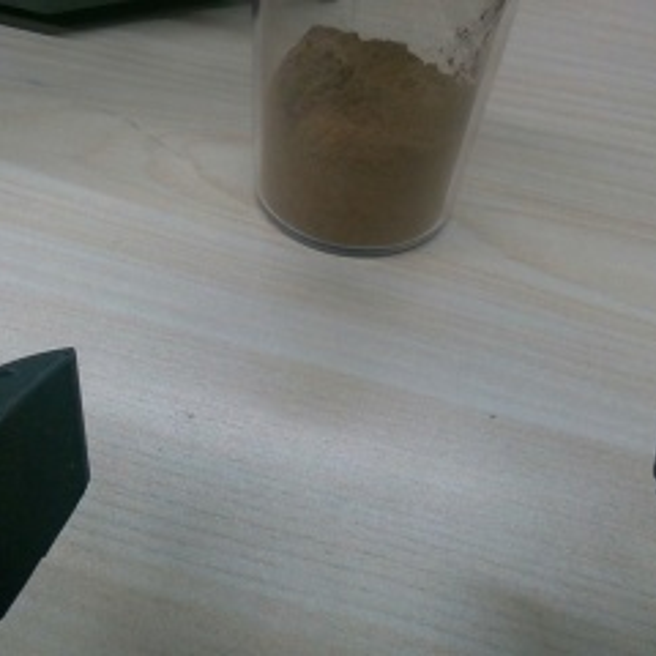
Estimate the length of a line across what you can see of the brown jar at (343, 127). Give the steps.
Real size: about 5.6 cm
Endpoints: (258, 127), (474, 127)
Apparent size = 474 - 258 = 216 px
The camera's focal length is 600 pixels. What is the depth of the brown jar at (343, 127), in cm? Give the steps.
Distance from the camera = focal length * real size / apparent size = 600 * 5.6 / 216 = 15.6 cm
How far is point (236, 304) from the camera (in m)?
0.152
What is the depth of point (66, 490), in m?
0.079
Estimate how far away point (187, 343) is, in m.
0.143
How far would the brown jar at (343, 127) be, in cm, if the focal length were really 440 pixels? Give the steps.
Distance from the camera = focal length * real size / apparent size = 440 * 5.6 / 216 = 11.4 cm
